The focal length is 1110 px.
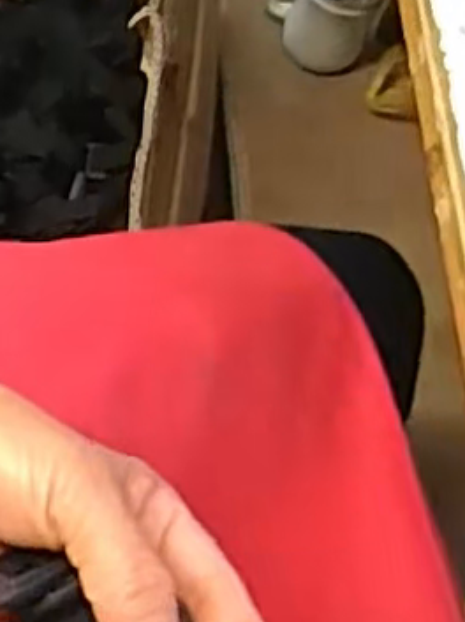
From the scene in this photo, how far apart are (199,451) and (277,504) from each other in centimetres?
4.1

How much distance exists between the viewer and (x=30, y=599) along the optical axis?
0.310 meters

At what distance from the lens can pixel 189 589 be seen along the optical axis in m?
0.322

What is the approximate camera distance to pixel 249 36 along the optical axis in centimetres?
105.3

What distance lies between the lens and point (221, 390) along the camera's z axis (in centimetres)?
44.1

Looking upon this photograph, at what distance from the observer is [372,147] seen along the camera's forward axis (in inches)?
40.39

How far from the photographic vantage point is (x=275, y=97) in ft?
3.438

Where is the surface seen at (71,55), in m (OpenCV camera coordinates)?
(-0.145, -0.230, 0.976)

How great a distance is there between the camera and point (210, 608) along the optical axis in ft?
1.044

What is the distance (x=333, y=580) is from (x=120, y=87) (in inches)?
23.66

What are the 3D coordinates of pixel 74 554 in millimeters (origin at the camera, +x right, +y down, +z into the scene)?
(-42, 64, 302)

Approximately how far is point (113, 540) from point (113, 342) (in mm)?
132

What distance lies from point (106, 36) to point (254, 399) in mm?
606

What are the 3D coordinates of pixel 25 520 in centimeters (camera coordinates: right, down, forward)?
(-5.6, 5.6, 30.6)

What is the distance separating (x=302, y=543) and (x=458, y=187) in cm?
15.7

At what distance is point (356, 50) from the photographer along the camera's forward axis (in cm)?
100.7

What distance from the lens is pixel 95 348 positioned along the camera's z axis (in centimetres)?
42.1
